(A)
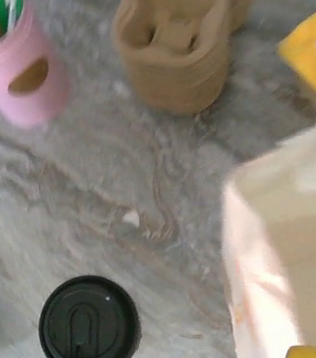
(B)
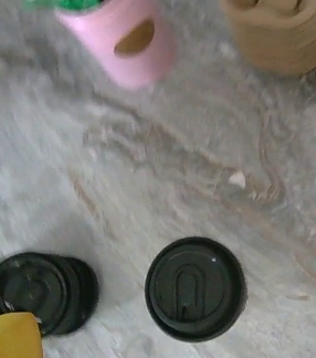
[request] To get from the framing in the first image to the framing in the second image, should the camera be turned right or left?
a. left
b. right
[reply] a
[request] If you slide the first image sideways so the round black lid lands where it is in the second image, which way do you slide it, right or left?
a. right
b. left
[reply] a
